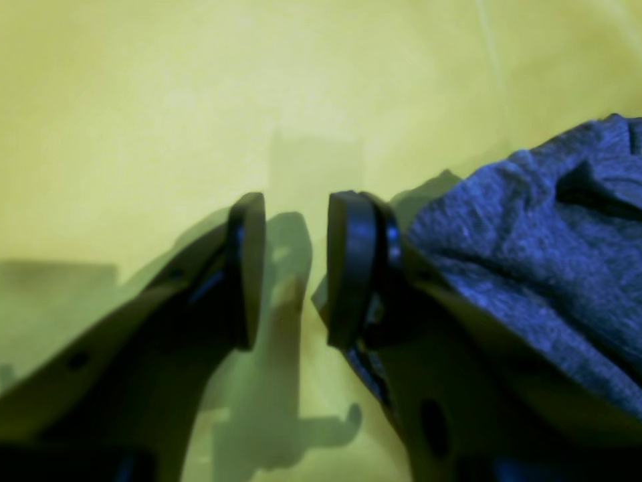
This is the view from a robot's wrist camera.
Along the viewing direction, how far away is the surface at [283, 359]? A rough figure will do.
15 centimetres

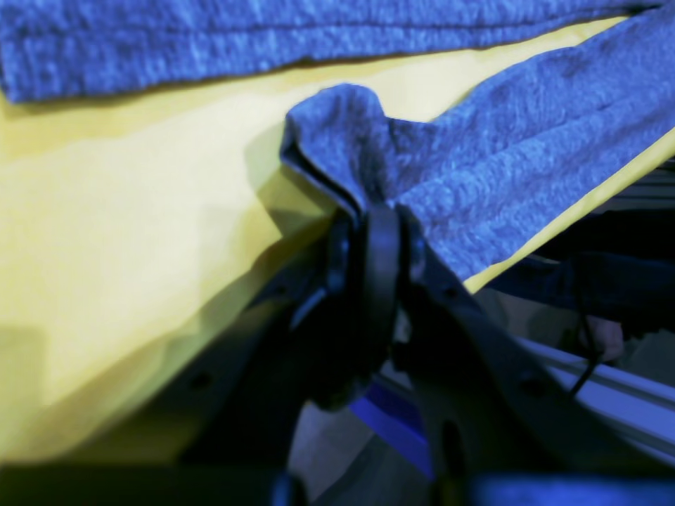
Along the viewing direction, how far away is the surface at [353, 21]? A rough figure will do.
11 centimetres

